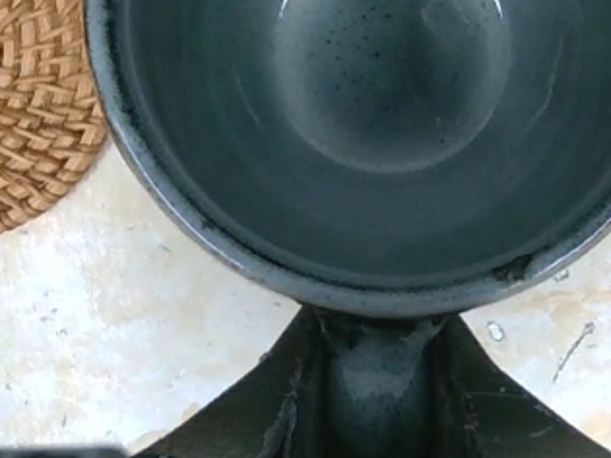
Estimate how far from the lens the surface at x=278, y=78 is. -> 11.8cm
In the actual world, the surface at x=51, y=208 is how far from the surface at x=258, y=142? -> 11.0cm
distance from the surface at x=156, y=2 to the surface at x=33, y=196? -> 11.4cm
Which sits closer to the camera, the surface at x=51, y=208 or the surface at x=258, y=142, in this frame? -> the surface at x=258, y=142
